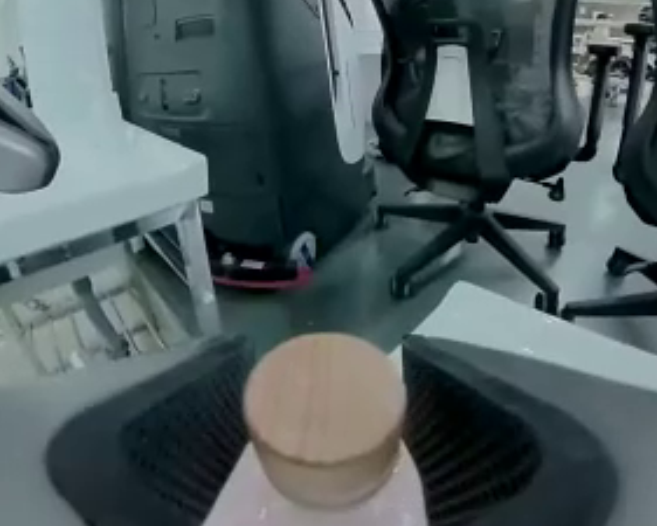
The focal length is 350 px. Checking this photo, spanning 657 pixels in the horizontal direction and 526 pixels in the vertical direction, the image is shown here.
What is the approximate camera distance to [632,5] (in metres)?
2.905

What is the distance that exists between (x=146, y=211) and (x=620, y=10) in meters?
5.812

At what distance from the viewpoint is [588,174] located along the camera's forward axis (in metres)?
1.537

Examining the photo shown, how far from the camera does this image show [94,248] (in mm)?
403

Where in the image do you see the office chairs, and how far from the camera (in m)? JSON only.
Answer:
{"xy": [480, 12], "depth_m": 0.527}

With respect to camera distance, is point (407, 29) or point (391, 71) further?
point (391, 71)

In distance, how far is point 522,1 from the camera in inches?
18.19

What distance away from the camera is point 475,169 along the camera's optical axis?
0.674m

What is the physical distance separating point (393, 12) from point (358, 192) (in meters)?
0.659

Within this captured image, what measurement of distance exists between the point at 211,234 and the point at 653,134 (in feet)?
3.362

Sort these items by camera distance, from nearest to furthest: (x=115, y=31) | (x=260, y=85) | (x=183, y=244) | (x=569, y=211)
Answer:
1. (x=183, y=244)
2. (x=260, y=85)
3. (x=115, y=31)
4. (x=569, y=211)

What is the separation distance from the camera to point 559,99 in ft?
1.812

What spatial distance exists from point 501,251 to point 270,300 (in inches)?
25.59

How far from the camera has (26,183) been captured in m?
0.127

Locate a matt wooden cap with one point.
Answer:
(328, 419)

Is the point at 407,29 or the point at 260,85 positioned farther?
the point at 260,85

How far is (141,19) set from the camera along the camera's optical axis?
2.315 feet

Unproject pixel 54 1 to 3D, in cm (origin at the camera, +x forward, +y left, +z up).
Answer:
(64.1, 77.9, 66.7)

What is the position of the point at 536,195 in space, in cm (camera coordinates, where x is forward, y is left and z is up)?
(140.8, -91.9, 25.8)
